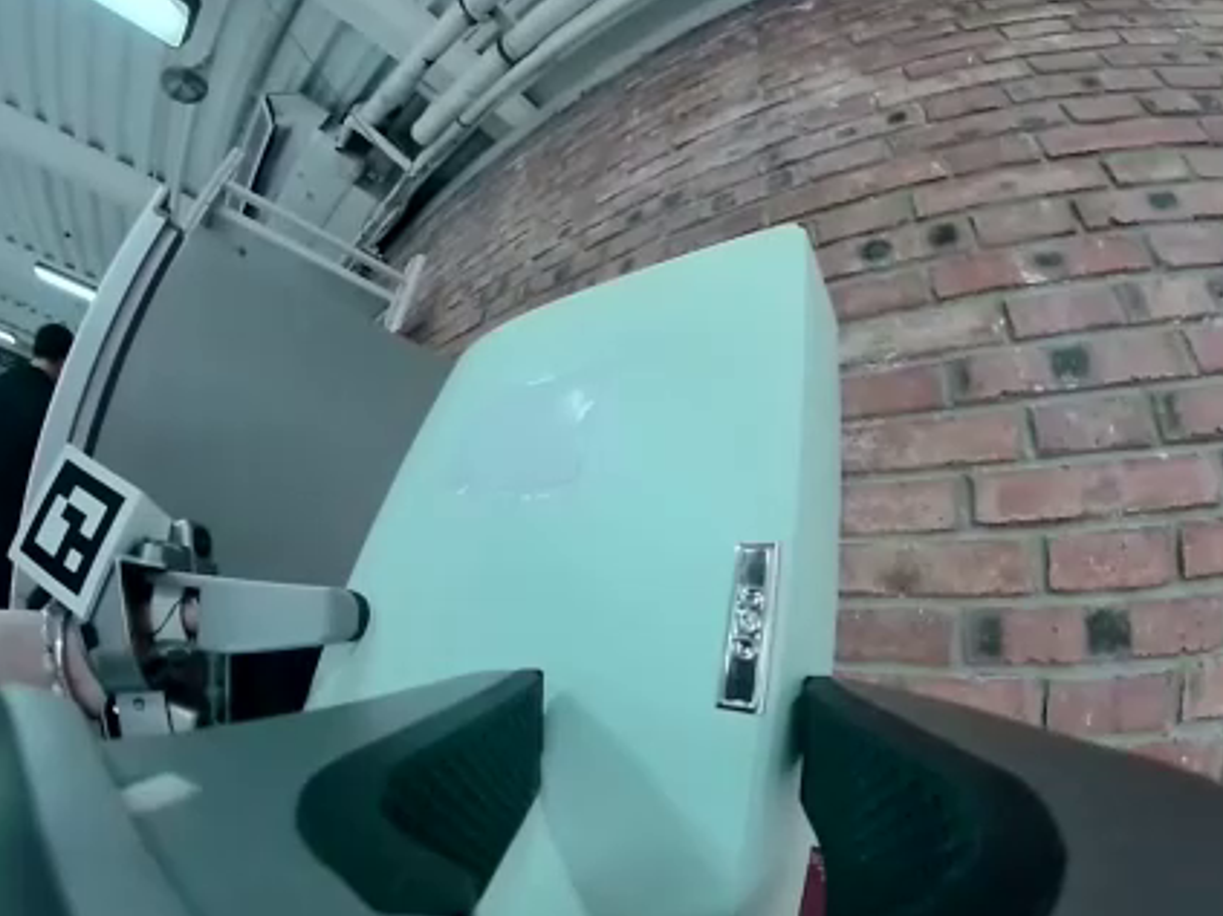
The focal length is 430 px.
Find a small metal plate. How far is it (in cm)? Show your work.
Pixel: (753, 590)
Edge pixels: (739, 708), (760, 544)
Apparent span = √((760 - 739)² + (708 - 544)²) = 165 px
True span ≈ 3.5 cm
Depth = focal length · true span / apparent span = 430 · 3.5 / 165 = 9.1 cm
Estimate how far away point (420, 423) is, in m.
0.593
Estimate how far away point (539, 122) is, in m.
1.181
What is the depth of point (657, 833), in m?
0.070
